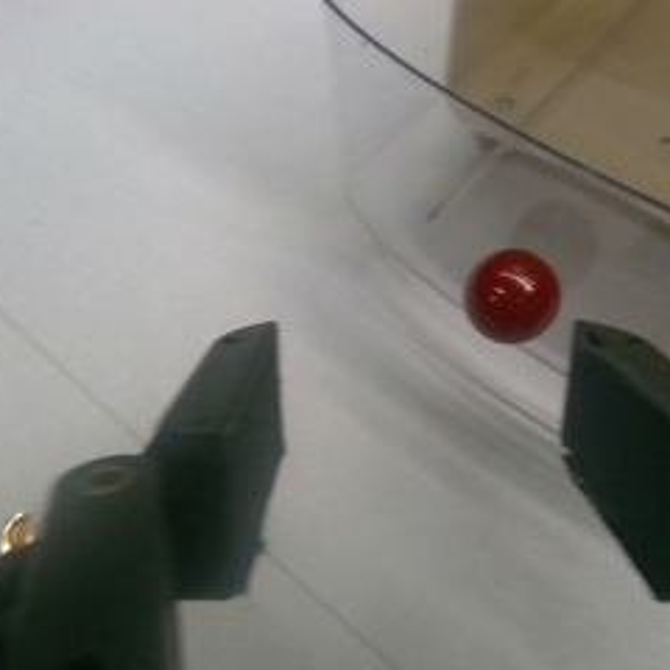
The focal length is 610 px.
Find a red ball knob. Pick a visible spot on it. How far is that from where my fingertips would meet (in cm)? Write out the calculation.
Where the fingertips would meet: pixel (418, 369), depth ≈ 11.2 cm
Red ball knob: pixel (512, 294), depth ≈ 9.2 cm
Forward = object depth - fingertip depth = 9.2 - 11.2 = -2.0 cm
Right of the fingertips ≈ 1.3 cm
Down from the fingertips ≈ -1.3 cm
Total distance = sqrt(forward^2 + right^2 + down^2) = sqrt((-2.0)^2 + 1.3^2 + (-1.3)^2) = 2.7 cm
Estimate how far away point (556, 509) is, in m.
0.14
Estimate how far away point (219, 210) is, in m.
0.19
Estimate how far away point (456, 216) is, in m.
0.19
